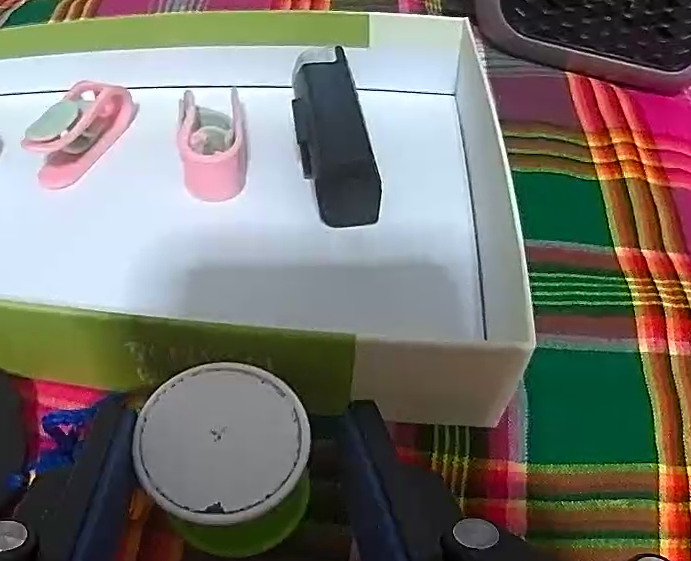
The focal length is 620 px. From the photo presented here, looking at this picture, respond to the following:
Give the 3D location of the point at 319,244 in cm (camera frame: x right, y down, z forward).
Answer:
(-0.8, -1.1, 18.4)

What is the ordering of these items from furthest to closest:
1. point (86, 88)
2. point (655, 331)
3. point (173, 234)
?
point (86, 88)
point (173, 234)
point (655, 331)

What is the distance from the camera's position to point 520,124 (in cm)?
22.8

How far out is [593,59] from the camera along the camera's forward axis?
237 mm

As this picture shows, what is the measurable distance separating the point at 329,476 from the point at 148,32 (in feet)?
0.587

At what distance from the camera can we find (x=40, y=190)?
0.654 ft

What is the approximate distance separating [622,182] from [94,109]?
0.192m

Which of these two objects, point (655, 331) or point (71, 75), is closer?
point (655, 331)

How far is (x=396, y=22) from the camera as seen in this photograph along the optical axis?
0.214 meters

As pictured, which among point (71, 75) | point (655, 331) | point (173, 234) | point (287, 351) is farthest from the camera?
point (71, 75)

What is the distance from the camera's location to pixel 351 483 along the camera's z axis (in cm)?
10.5

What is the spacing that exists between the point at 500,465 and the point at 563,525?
22 mm

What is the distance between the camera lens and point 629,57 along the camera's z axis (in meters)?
0.231

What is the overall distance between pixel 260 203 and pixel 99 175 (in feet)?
0.202

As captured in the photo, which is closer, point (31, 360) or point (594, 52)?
point (31, 360)

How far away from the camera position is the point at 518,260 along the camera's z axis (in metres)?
0.135

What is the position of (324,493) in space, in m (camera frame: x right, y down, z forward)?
(-0.004, 0.048, 0.135)

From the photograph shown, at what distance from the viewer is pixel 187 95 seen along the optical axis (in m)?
0.206

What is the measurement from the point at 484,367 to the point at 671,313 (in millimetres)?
83

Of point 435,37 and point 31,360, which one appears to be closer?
point 31,360

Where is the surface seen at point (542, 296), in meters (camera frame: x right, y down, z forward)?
(0.058, 0.005, 0.173)

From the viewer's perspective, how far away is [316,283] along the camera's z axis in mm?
174
